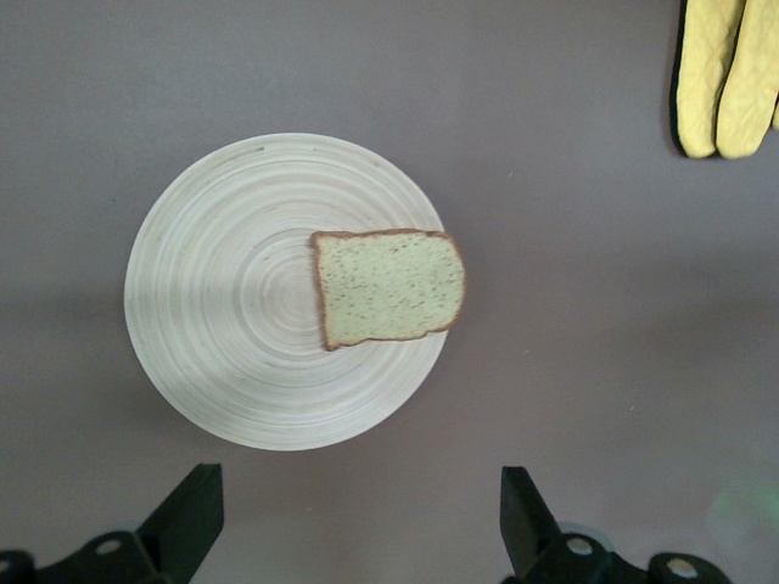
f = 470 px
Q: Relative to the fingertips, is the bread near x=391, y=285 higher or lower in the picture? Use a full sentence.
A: The bread near x=391, y=285 is higher in the picture.
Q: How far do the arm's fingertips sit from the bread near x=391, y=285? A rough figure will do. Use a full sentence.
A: The distance from the fingertips to the bread near x=391, y=285 is 30 centimetres.
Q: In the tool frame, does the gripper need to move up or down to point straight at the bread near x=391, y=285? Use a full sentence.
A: To aim directly at the bread near x=391, y=285, the end effector must shift, in its own frame, up.
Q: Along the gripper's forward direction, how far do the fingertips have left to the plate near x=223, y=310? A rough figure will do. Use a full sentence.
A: The plate near x=223, y=310 lies ahead of the gripper tips, along the gripper axis, by 28 centimetres.
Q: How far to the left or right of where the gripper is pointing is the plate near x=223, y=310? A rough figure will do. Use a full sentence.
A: Centering the tool tip on the plate near x=223, y=310 calls for a sideways translation of 15 centimetres to the left.
